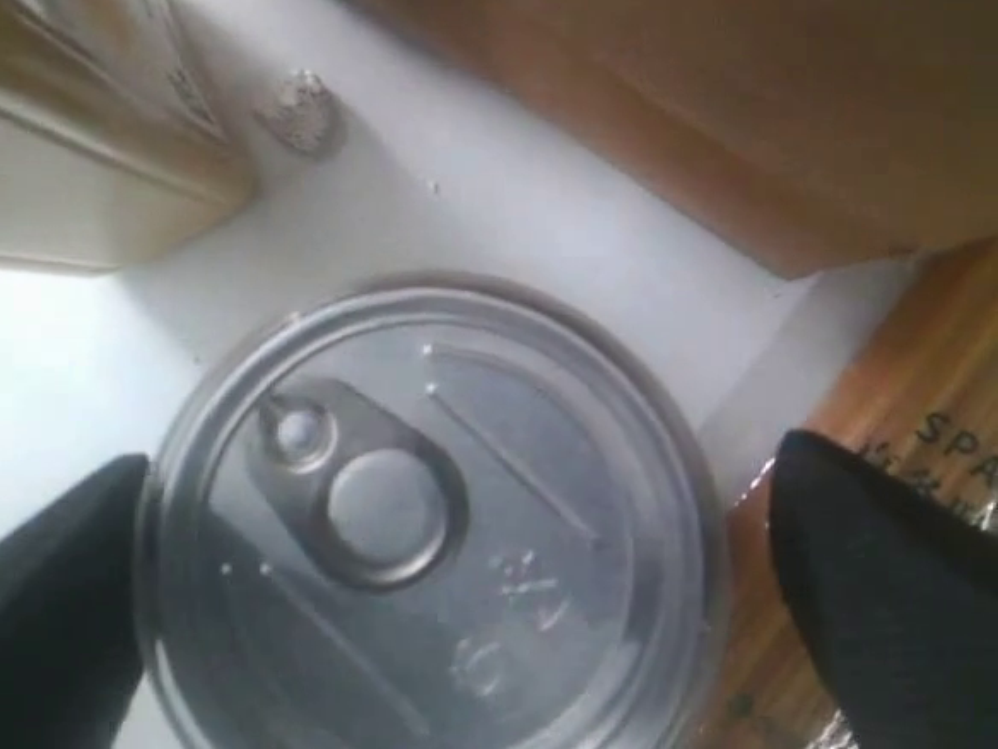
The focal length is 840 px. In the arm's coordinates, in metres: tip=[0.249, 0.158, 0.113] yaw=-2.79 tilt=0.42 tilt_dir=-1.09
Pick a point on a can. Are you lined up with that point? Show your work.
Can: at (419, 510)
Going straight down, the gripper lands at: (444, 523)
Error right in the image ≈ -0.003 m
Error up in the image ≈ 0.004 m
Image right, in the arm's axes = (cos(yaw), sin(yaw)) = (cos(-2.79), sin(-2.79)) = (-0.939, -0.344)
Image up, in the arm's axes = (-sin(yaw), cos(yaw)) = (0.344, -0.939)
Move = error right × image right + error up × image up = -0.003 × (-0.939, -0.344) + 0.004 × (0.344, -0.939) = (0.004, -0.003) m
Target = tip + move = (0.249, 0.158) + (0.004, -0.003) = (0.253, 0.155) m
Length of the move = √(0.004² + (-0.003)²) = 0.005 m
Lined up (within 0.02 m)? 0.005 < 0.02, so yes
